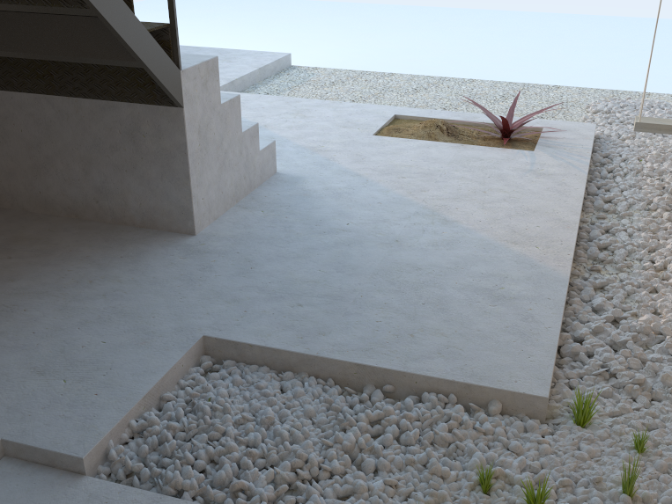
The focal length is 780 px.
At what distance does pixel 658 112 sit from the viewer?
19.2ft

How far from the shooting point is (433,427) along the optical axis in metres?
2.38

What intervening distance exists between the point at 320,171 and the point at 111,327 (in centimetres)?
188

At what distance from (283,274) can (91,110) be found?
114 centimetres

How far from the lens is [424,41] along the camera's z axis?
12497mm

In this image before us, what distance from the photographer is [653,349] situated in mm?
2785

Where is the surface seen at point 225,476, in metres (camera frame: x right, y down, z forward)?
(-0.31, 0.62, 2.13)

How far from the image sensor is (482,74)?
1030 centimetres

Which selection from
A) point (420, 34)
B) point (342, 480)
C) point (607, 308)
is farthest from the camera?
point (420, 34)

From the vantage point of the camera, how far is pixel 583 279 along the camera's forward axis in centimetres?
335

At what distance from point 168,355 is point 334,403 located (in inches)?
23.1

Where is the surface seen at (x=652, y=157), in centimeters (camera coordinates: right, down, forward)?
(198, -59, 485)

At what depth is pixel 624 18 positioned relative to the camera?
14850mm

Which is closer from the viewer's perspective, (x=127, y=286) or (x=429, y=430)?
(x=429, y=430)

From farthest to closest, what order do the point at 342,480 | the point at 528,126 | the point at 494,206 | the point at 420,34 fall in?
the point at 420,34, the point at 528,126, the point at 494,206, the point at 342,480

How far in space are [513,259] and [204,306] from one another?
1313 mm

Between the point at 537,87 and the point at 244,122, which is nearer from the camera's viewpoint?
the point at 244,122

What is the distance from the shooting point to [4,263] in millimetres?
3278

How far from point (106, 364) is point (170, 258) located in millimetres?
833

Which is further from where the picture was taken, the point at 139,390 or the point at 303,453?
the point at 139,390

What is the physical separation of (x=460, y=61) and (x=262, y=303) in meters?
8.88

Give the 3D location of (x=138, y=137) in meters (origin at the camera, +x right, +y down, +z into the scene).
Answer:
(-0.86, -0.50, 3.43)

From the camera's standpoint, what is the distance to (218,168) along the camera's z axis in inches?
145
